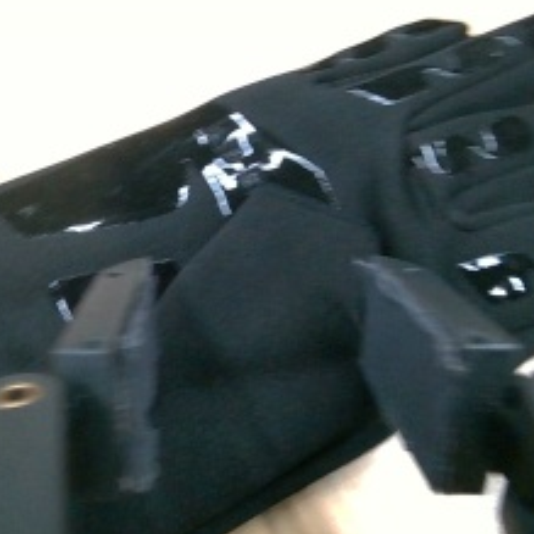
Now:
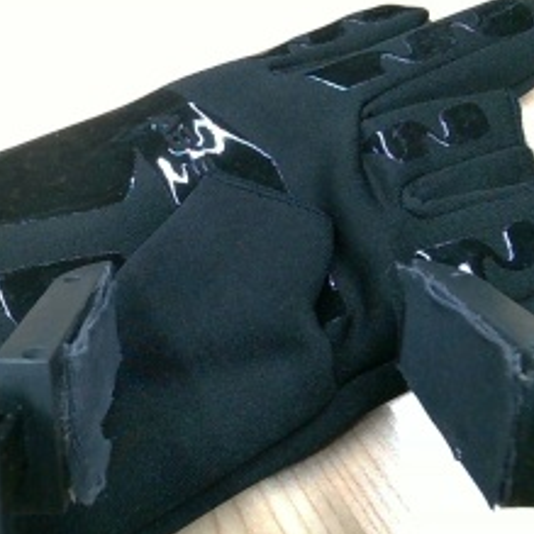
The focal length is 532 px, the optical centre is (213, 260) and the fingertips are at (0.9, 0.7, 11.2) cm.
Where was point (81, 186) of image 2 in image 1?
[136, 196]
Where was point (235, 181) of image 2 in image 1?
[284, 193]
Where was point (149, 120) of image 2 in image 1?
[199, 133]
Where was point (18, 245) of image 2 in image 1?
[77, 253]
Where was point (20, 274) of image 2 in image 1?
[79, 281]
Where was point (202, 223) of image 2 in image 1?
[252, 235]
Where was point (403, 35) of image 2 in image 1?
[446, 49]
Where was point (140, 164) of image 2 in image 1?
[191, 176]
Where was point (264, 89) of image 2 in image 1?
[311, 102]
